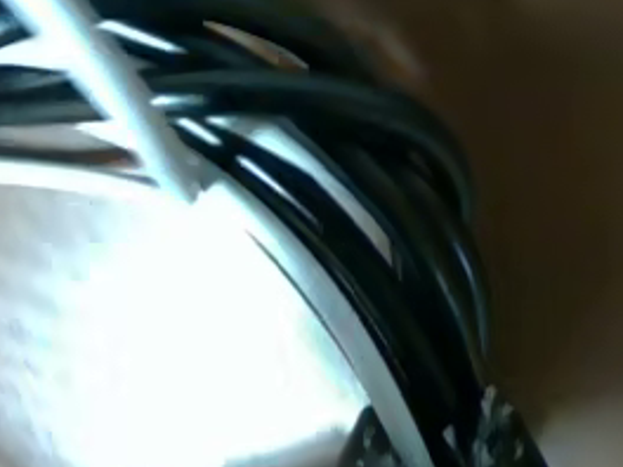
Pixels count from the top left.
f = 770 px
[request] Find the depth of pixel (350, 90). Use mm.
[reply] approx. 88 mm
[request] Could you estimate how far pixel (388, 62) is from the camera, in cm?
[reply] approx. 9.3 cm
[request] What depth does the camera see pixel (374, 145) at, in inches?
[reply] approx. 3.6 in
